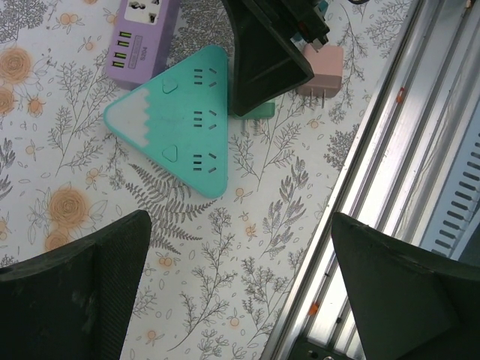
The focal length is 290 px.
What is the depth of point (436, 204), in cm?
30.5
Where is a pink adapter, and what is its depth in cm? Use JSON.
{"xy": [322, 64], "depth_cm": 28.8}
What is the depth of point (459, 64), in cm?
31.1
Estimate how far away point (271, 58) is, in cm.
22.2
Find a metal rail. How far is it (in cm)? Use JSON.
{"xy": [390, 187], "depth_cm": 30.8}
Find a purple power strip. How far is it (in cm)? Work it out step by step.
Location: (139, 34)
Edge pixels: (113, 33), (169, 46)
Size in pixels = √((169 - 113)² + (46 - 33)²) = 57 px
Real size ≈ 5.6 cm
Distance from the camera = focal length · real size / size in pixels = 290 · 5.6 / 57 = 28.5 cm
